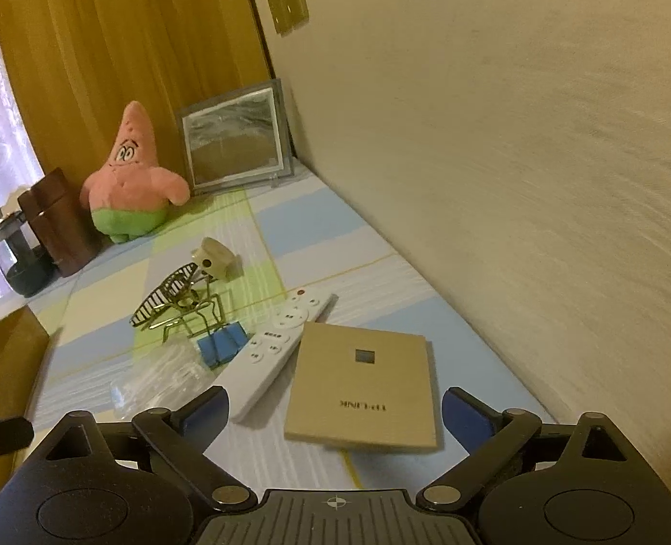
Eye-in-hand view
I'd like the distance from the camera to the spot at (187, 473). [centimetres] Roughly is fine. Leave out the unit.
6
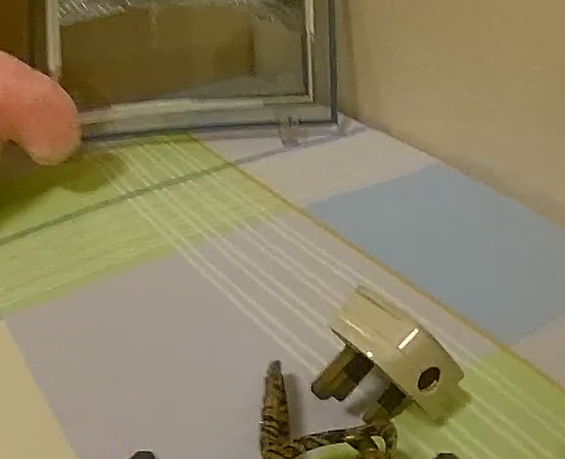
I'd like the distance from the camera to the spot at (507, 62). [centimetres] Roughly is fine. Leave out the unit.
34
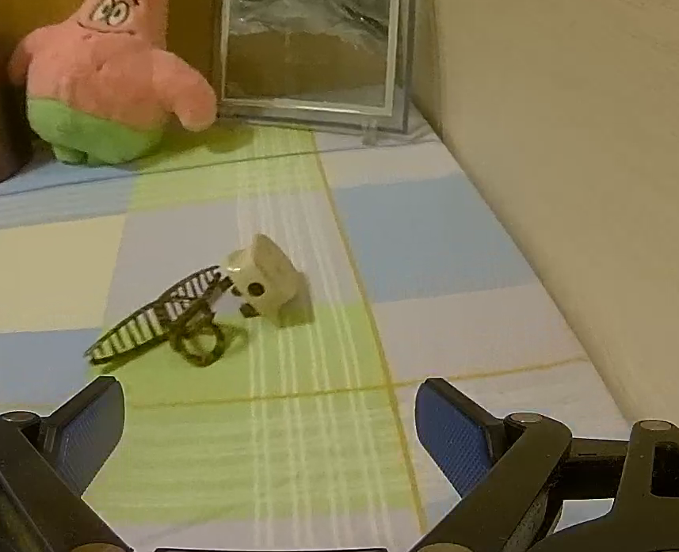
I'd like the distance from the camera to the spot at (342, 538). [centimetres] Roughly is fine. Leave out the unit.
24
